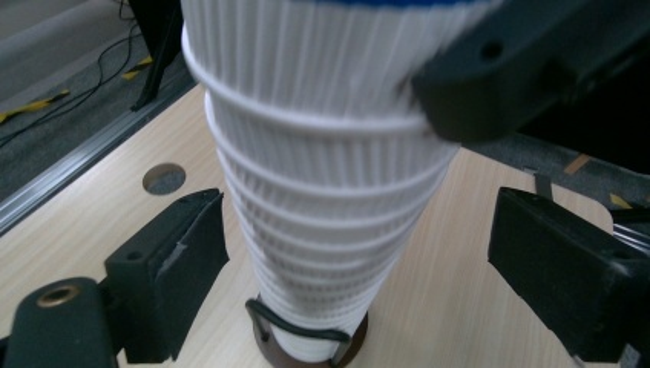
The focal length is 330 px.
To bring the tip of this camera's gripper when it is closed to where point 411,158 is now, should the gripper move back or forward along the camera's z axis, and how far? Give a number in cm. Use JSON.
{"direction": "back", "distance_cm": 3.4}

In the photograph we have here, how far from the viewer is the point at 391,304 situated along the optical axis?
333 millimetres

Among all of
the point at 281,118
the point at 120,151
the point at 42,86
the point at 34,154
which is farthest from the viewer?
the point at 42,86

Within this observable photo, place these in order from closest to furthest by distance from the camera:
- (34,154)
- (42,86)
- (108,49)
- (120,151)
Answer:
(120,151) < (34,154) < (42,86) < (108,49)

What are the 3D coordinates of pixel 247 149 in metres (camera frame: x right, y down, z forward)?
(-0.020, -0.009, 0.085)

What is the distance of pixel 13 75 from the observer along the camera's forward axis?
1444 millimetres

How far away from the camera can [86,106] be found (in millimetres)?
1397

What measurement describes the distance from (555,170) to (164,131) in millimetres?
1482

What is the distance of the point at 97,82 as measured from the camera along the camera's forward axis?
1494 millimetres

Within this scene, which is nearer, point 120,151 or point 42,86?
point 120,151

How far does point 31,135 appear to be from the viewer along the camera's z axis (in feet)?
4.175

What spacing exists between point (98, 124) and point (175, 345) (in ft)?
5.168

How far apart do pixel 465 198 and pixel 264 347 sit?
29.2 cm

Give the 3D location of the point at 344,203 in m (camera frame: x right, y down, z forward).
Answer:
(0.005, 0.005, 0.089)

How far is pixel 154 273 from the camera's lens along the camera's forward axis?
0.065 metres

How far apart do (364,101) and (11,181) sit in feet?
5.007

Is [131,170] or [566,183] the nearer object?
[131,170]

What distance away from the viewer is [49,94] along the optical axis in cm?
141.5

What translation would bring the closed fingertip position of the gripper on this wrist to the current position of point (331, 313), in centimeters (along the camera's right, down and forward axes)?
(-0.6, 5.8, 5.5)

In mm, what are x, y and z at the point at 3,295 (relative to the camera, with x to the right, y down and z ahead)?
(-299, 103, 308)

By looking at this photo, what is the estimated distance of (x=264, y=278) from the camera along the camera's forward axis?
156 millimetres

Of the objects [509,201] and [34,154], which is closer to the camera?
[509,201]

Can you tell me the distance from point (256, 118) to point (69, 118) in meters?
1.653

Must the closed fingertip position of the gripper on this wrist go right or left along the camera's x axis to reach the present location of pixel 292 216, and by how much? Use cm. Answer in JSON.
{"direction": "left", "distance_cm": 1.9}

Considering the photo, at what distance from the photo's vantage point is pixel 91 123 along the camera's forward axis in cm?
134.2

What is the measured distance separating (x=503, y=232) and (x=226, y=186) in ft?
1.180

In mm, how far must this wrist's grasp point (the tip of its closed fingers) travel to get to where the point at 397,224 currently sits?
16
